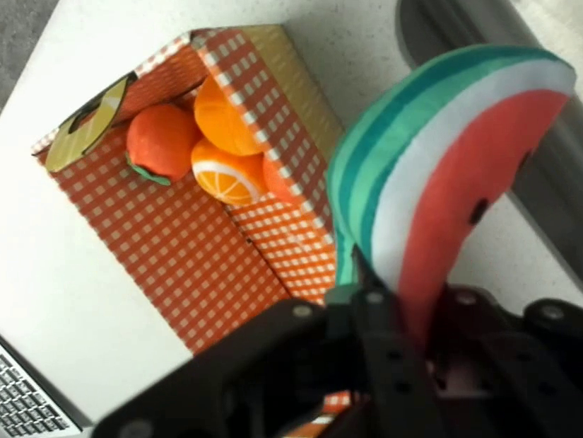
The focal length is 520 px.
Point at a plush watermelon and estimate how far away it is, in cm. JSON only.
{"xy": [435, 147], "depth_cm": 12.1}
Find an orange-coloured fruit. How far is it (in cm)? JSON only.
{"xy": [228, 174], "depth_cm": 34.3}
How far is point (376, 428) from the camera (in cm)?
8.0
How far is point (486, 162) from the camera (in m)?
0.13
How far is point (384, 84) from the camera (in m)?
0.31
